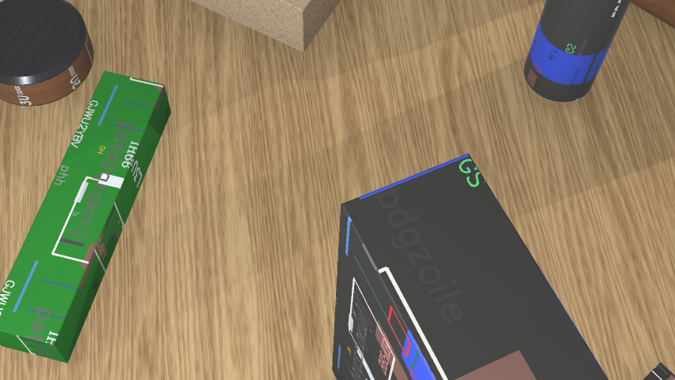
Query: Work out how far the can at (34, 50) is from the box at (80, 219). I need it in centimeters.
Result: 14.8 cm
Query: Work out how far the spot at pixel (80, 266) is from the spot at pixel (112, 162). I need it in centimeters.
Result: 7.8 cm
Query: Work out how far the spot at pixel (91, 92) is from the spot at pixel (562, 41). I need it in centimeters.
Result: 34.7 cm
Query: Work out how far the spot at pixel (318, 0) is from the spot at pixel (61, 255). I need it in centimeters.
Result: 26.6 cm
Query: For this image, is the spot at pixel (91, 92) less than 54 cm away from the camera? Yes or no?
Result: No
